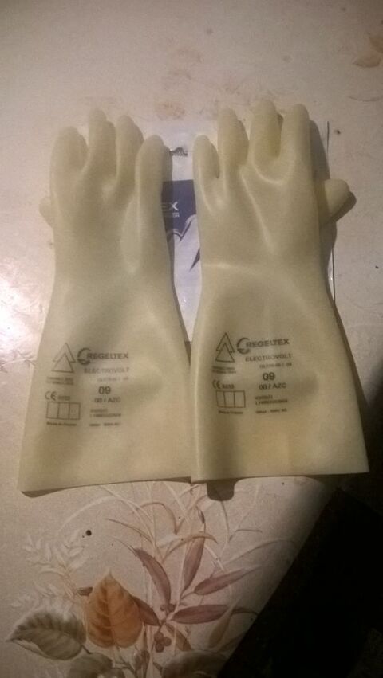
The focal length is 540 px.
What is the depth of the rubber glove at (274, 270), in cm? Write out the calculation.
Edge pixels: (264, 103), (281, 476)
Actual size ~ 34.4 cm
Size in the image = sqrt((281 - 264)**2 + (476 - 103)**2) = 373 px
Depth = focal length * actual size / size in the image = 540 * 34.4 / 373 = 49.8 cm
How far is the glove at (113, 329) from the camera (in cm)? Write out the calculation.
Edge pixels: (103, 116), (103, 483)
Actual size ~ 33.6 cm
Size in the image = 483 - 116 = 367 px
Depth = focal length * actual size / size in the image = 540 * 33.6 / 367 = 49.4 cm
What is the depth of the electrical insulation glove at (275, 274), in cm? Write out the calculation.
Edge pixels: (263, 104), (278, 477)
Actual size ~ 34.4 cm
Size in the image = sqrt((278 - 263)**2 + (477 - 104)**2) = 373 px
Depth = focal length * actual size / size in the image = 540 * 34.4 / 373 = 49.8 cm
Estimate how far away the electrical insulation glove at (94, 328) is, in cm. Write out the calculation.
Edge pixels: (104, 117), (104, 484)
Actual size ~ 33.6 cm
Size in the image = 484 - 117 = 367 px
Depth = focal length * actual size / size in the image = 540 * 33.6 / 367 = 49.4 cm
